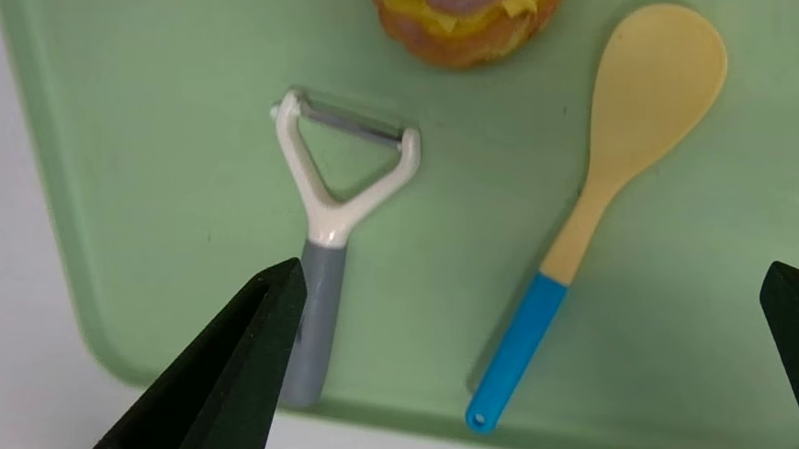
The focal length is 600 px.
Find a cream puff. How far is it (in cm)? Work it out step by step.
Location: (466, 19)
Edge pixels: (380, 21), (550, 21)
Span in pixels = 550 − 380 = 170 px
True span ≈ 5.8 cm
Depth = focal length × true span / span in pixels = 600 × 5.8 / 170 = 20.5 cm
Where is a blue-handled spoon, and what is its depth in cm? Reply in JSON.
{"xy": [612, 156], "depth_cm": 22.2}
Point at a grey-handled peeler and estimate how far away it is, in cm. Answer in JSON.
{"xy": [327, 221], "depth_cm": 25.7}
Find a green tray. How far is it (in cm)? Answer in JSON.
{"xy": [163, 249], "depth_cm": 30.8}
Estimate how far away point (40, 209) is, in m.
0.328
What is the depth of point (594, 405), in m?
0.262
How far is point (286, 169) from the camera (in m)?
0.271
